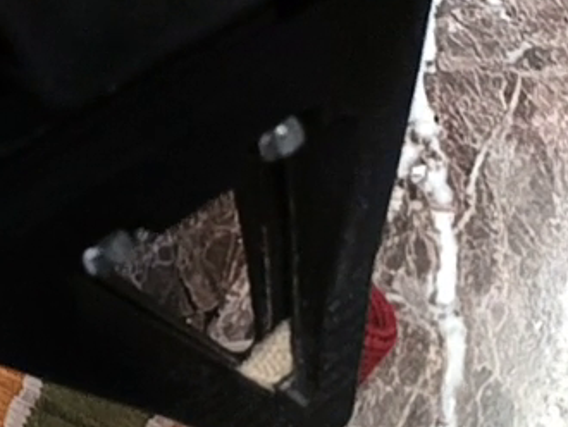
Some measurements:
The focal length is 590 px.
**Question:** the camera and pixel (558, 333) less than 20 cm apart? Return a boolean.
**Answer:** True

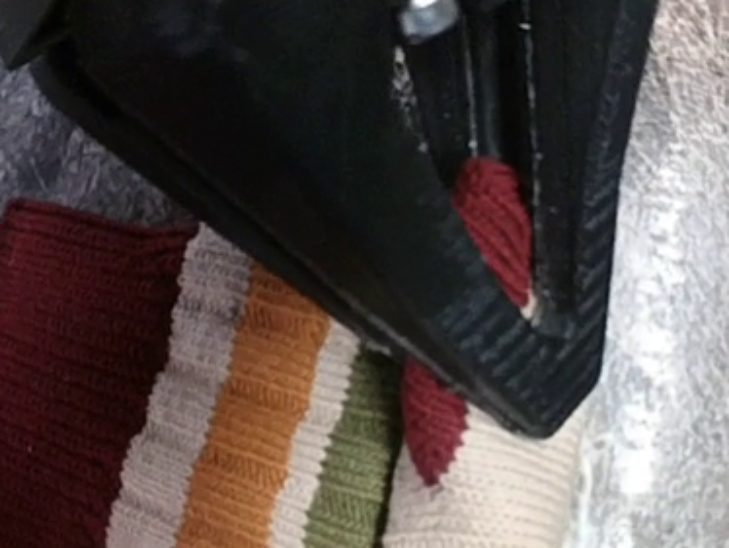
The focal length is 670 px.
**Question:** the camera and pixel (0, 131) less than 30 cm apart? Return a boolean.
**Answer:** True

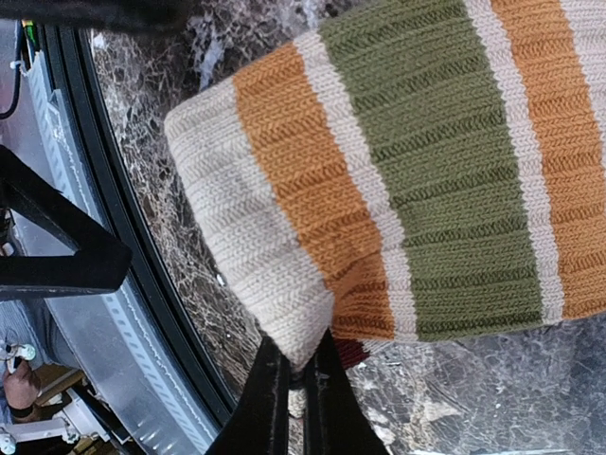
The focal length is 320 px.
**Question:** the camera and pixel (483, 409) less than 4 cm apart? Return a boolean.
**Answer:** False

